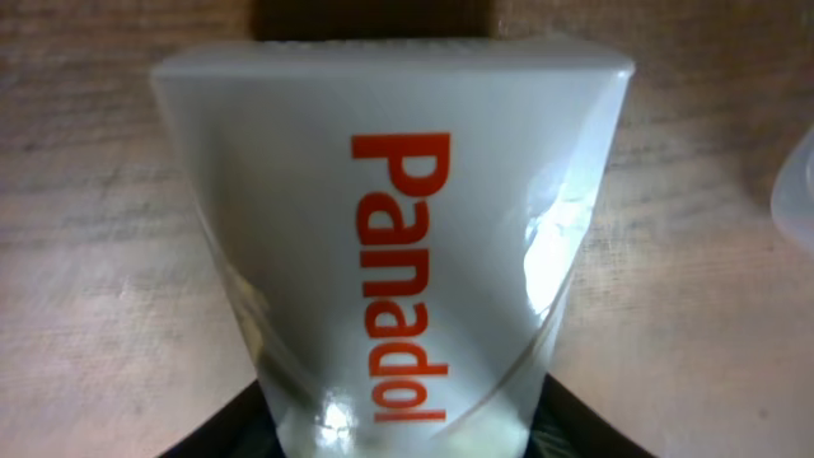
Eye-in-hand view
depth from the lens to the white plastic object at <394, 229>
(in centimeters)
Roughly 5.5 cm.

